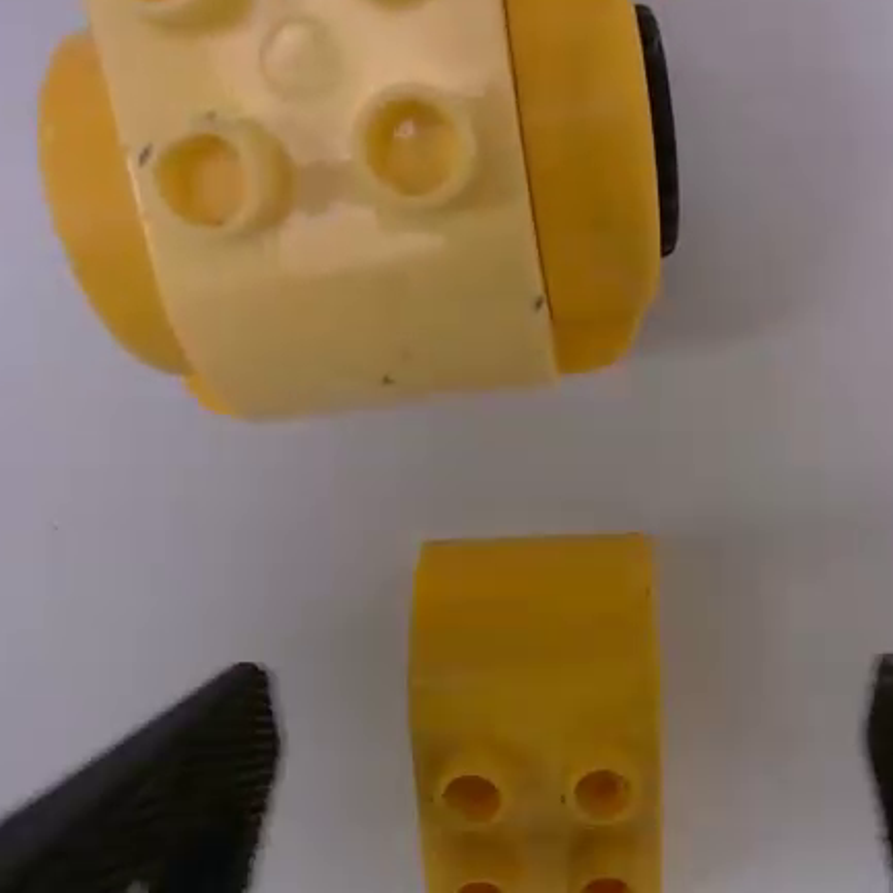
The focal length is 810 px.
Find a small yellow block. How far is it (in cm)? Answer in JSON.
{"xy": [535, 615], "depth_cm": 9.9}
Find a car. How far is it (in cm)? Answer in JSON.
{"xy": [353, 295], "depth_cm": 6.6}
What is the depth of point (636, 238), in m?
0.07
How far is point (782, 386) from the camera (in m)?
0.11
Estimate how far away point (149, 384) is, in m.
0.11
